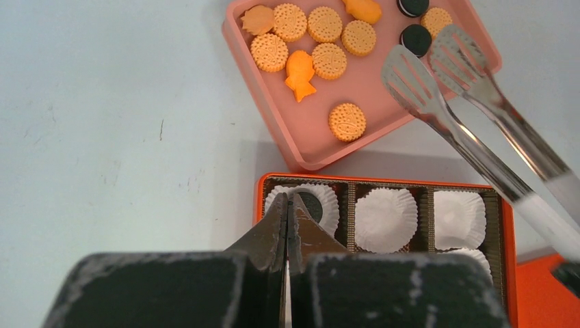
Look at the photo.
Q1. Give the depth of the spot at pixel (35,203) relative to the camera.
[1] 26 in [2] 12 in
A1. [2] 12 in

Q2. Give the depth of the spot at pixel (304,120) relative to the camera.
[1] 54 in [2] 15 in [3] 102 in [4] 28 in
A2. [2] 15 in

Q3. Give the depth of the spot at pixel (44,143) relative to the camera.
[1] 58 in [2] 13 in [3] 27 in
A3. [2] 13 in

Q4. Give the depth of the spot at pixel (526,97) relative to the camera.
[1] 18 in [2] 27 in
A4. [1] 18 in

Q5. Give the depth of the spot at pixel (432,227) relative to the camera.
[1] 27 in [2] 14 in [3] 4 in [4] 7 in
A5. [2] 14 in

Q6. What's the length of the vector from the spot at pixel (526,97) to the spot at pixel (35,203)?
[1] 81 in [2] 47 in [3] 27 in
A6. [3] 27 in

